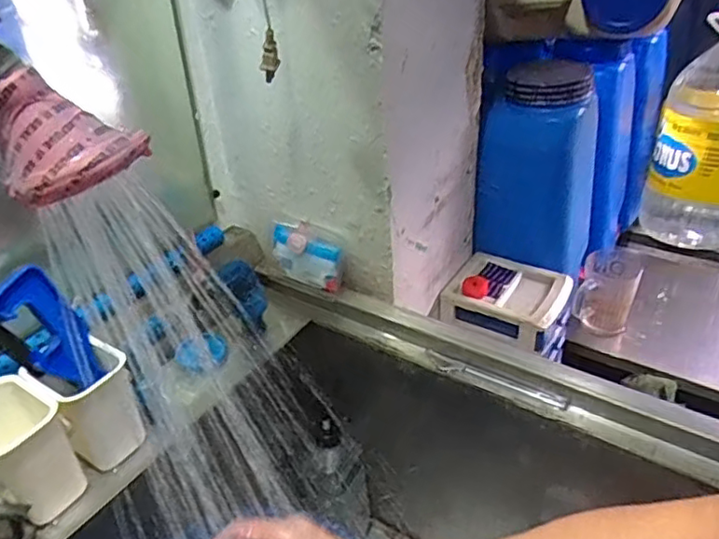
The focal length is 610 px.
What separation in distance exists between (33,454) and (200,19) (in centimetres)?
50.2

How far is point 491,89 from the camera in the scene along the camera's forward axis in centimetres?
86.7

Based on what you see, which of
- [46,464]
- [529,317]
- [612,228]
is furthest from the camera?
[612,228]

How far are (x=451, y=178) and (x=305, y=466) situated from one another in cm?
42.3

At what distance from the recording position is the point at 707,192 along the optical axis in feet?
3.762

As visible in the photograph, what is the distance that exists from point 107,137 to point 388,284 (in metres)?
0.514

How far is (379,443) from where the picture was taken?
2.874ft

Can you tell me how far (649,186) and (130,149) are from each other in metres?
1.168

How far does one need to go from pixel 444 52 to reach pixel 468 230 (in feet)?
0.986

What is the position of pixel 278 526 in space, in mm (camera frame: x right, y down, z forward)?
(-55, 176, 419)

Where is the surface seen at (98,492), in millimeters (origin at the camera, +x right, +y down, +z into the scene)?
(-255, 218, 599)

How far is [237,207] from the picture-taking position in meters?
0.839

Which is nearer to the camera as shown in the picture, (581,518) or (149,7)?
(581,518)

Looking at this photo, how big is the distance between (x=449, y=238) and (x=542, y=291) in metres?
0.164

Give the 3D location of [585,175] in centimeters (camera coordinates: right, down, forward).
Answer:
(34.7, -14.4, 93.9)

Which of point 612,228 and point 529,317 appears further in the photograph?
point 612,228

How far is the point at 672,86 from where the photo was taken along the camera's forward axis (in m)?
1.158

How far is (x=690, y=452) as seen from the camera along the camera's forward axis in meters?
0.575

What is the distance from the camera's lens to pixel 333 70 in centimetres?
64.5

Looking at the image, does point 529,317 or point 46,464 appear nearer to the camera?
point 46,464

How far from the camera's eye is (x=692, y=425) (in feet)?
1.891

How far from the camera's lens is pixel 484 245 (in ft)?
3.192

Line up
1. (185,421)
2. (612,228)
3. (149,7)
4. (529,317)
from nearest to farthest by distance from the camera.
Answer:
(185,421) < (149,7) < (529,317) < (612,228)
